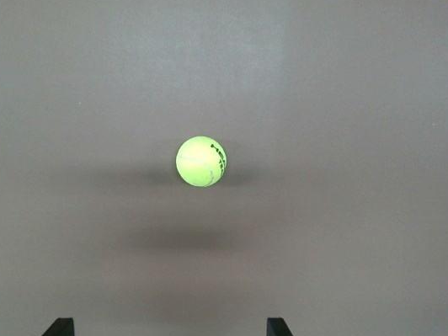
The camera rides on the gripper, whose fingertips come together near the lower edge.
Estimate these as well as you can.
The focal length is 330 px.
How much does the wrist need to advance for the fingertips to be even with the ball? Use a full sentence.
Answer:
Moving straight along its axis, the tool tip reaches the level of the ball after 0.251 m.
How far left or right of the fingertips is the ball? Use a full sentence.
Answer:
To be in line with the ball, the fingertips should slide 0.022 m right.
